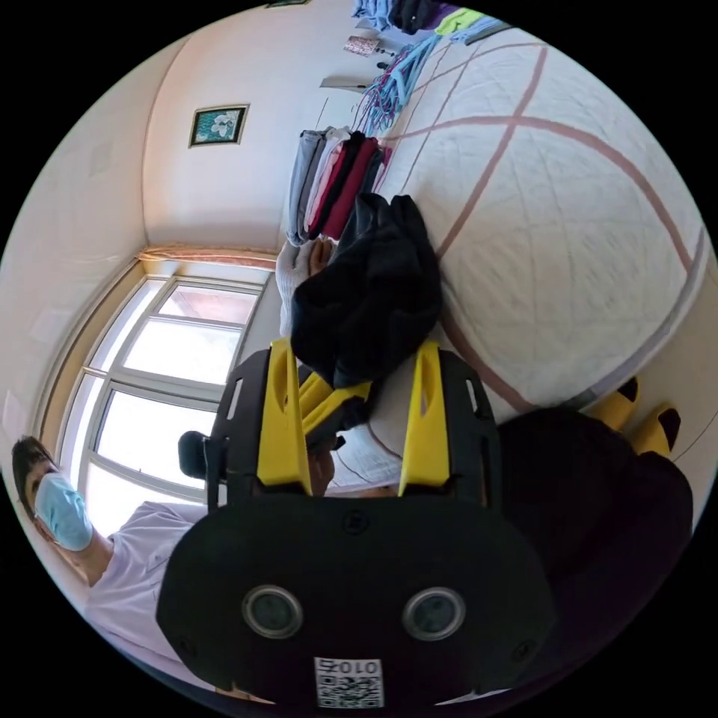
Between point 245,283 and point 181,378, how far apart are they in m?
1.41

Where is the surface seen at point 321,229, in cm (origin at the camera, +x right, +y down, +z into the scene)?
(-11.8, -43.3, 57.4)

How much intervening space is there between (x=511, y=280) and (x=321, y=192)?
584 millimetres

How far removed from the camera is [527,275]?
0.349ft

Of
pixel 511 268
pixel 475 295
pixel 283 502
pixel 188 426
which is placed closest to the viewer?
pixel 283 502

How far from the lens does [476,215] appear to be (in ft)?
0.45

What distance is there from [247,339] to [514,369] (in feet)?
6.16

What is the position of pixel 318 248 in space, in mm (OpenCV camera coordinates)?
(-168, -493, 784)

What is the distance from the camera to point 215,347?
1.71 m

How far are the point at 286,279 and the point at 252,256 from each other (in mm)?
1799

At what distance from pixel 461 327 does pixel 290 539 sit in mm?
178

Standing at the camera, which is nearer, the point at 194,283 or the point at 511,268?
the point at 511,268

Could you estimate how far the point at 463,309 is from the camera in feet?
0.52

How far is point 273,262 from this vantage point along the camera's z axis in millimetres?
2003

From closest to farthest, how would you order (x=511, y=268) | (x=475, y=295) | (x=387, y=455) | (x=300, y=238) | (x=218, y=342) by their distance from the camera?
(x=511, y=268) → (x=475, y=295) → (x=387, y=455) → (x=300, y=238) → (x=218, y=342)

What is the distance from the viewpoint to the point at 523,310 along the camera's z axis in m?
0.12

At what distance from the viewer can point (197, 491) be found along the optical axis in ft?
3.45

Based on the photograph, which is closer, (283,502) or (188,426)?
(283,502)

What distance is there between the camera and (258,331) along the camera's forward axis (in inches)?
66.26

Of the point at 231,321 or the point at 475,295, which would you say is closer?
the point at 475,295

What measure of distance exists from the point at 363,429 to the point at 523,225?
322 millimetres

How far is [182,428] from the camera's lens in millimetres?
1230

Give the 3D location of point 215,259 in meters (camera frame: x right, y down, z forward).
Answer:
(-1.601, -1.196, 1.819)
